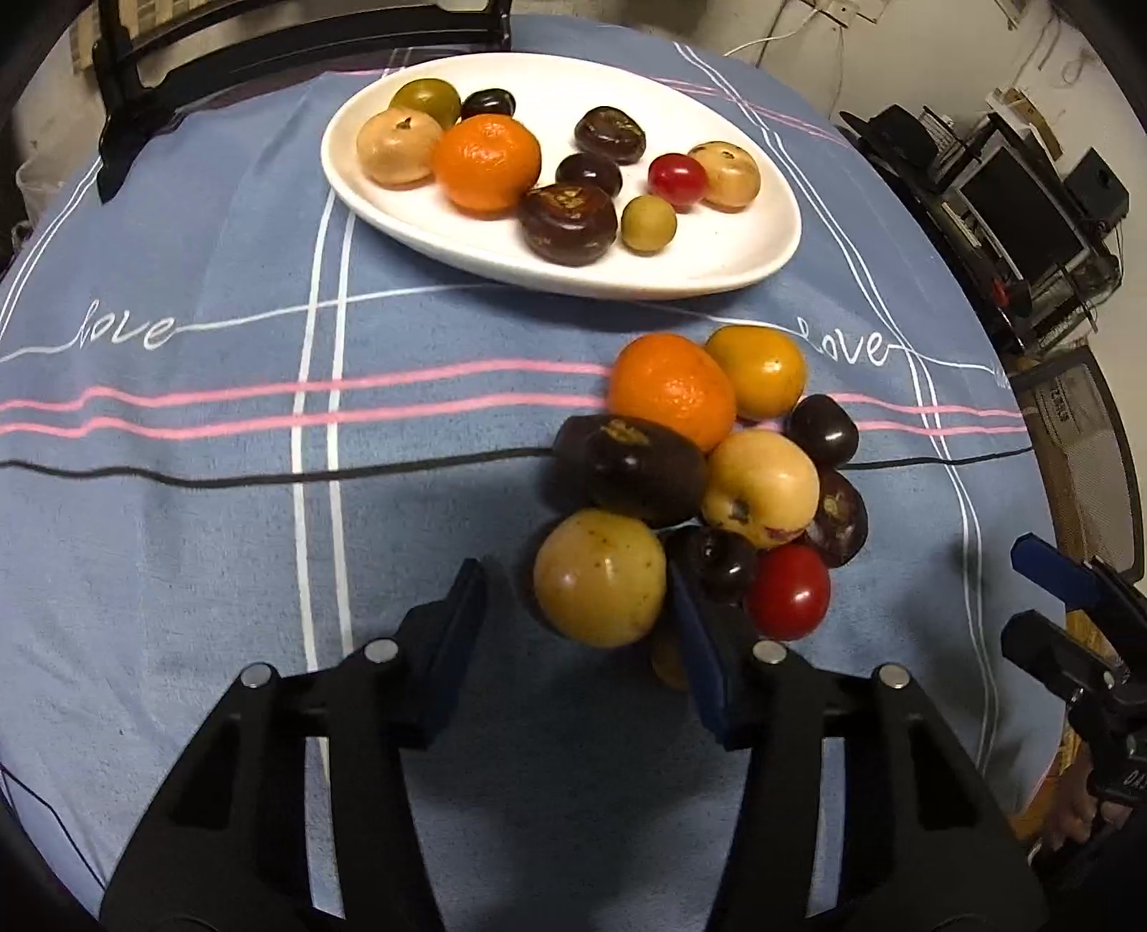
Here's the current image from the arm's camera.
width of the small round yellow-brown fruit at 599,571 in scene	3.5 cm.
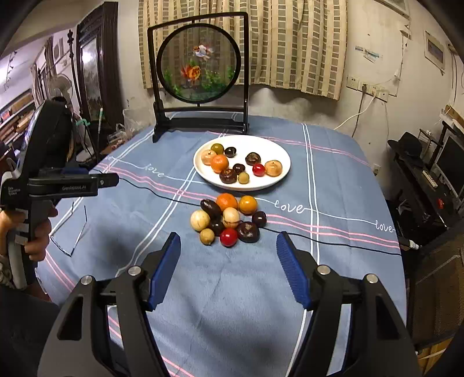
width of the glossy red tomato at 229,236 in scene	3.1 cm.
